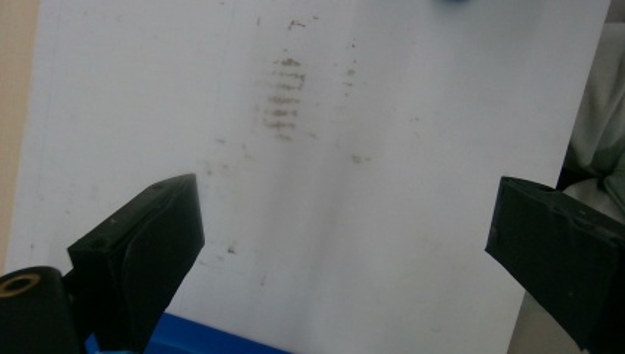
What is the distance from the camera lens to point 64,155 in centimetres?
32.0

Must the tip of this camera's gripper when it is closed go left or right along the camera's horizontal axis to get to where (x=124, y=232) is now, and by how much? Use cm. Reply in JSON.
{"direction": "left", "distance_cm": 4.9}

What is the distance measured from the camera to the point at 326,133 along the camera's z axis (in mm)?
280

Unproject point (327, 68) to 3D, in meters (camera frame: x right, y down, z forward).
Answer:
(0.014, -0.094, 0.277)

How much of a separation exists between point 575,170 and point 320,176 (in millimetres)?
373

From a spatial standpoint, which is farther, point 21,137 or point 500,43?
point 21,137

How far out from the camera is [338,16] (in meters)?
0.273

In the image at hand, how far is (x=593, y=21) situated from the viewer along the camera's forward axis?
24.6 centimetres

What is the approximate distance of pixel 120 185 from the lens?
31.2 cm

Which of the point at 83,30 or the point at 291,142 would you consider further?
the point at 83,30

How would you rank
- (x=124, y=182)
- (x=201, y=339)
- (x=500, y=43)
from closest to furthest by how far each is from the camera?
(x=500, y=43) → (x=201, y=339) → (x=124, y=182)

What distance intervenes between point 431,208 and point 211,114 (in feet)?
0.698

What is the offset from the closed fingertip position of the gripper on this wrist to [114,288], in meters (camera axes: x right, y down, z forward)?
(-0.048, 0.015, -0.052)

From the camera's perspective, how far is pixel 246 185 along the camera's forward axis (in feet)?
0.961

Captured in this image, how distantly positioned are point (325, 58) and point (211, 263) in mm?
215

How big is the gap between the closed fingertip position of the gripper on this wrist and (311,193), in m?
0.172

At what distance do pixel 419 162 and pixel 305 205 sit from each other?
0.104 m

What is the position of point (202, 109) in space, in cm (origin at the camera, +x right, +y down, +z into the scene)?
(-10.1, -6.2, 29.6)

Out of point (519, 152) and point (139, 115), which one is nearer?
point (519, 152)

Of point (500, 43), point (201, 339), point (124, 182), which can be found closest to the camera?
point (500, 43)

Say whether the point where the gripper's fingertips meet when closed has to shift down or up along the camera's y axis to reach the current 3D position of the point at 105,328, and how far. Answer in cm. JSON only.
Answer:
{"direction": "down", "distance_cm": 2.3}

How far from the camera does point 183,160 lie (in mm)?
301

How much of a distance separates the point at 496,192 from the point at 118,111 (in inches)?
13.84

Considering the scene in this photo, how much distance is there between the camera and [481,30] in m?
0.257

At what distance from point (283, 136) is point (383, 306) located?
174mm

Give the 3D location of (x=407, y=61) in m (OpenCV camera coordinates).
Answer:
(0.081, -0.097, 0.267)

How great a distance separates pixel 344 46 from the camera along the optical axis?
274 millimetres
